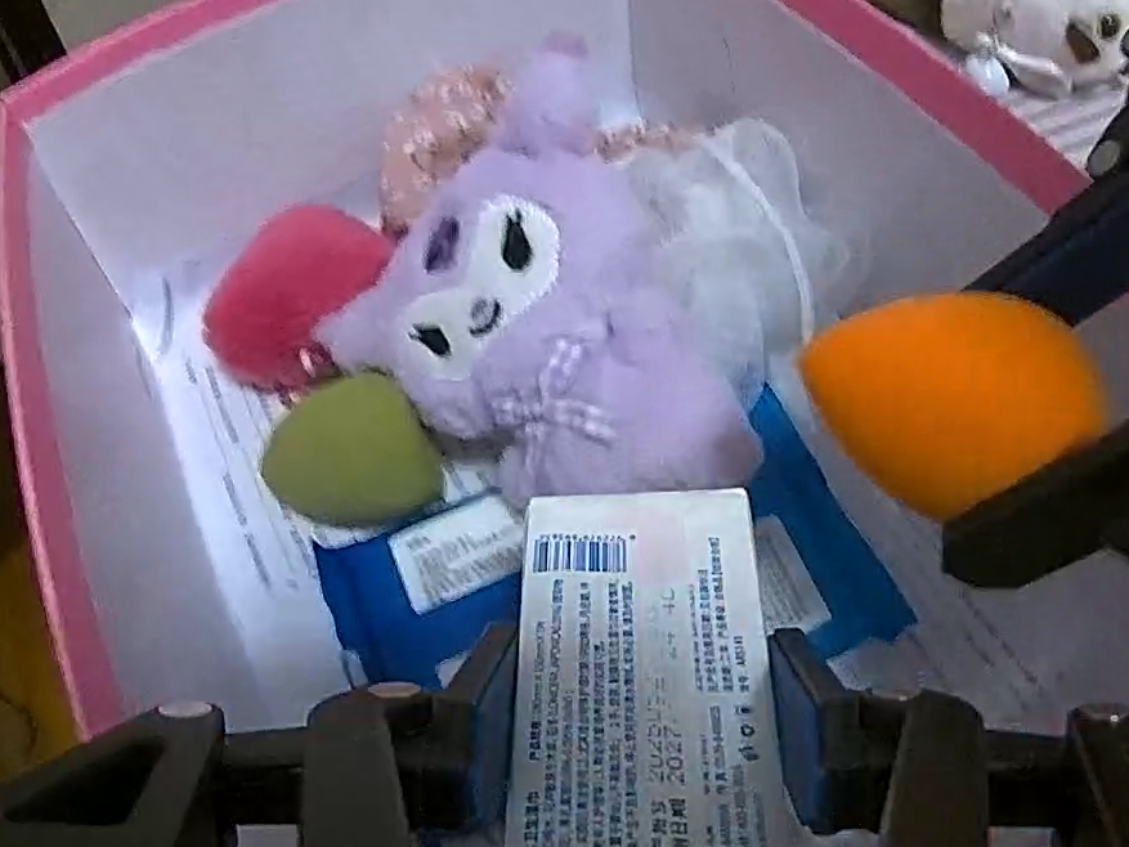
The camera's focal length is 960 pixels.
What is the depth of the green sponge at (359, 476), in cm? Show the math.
Actual span ≈ 4.0 cm
Edges: (314, 390), (386, 527)
Span in the image = sqrt((386 - 314)^2 + (527 - 390)^2) = 155 px
Depth = focal length * actual span / span in the image = 960 * 4.0 / 155 = 24.8 cm
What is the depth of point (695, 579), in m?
0.157
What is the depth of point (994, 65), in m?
0.344
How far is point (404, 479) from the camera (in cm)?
23.4
